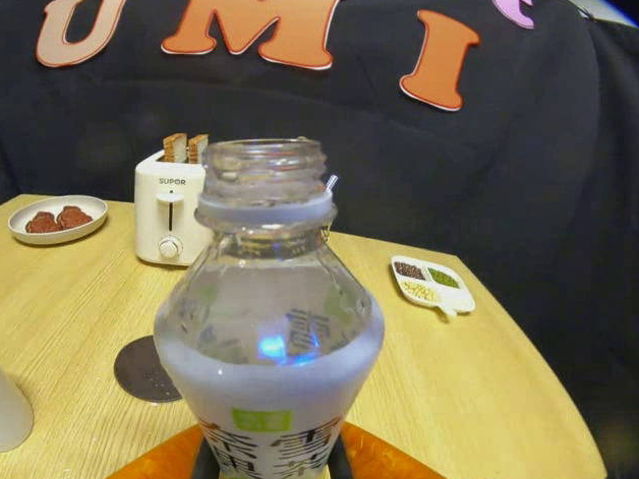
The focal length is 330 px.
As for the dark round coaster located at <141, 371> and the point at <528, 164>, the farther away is the point at <528, 164>.
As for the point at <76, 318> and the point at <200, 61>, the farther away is the point at <200, 61>.
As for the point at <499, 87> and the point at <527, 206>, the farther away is the point at <527, 206>.
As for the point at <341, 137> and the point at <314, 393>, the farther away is the point at <341, 137>.
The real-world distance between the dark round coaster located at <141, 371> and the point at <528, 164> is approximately 87 centimeters.
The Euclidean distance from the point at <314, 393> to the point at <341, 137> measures 63 centimeters.
